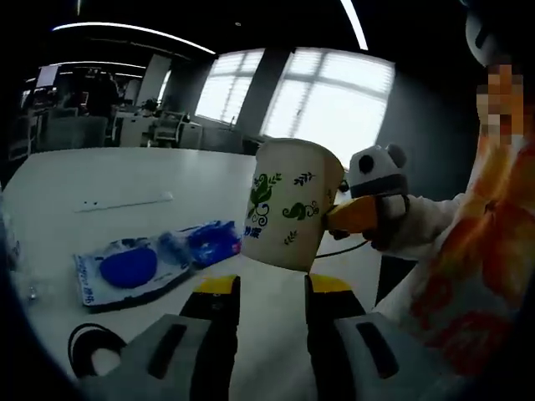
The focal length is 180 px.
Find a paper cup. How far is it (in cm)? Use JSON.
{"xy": [298, 175], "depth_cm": 11.1}
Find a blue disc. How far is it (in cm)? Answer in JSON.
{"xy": [129, 269], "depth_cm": 18.7}
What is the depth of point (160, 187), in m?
0.468
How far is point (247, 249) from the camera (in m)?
0.115
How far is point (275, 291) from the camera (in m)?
0.290
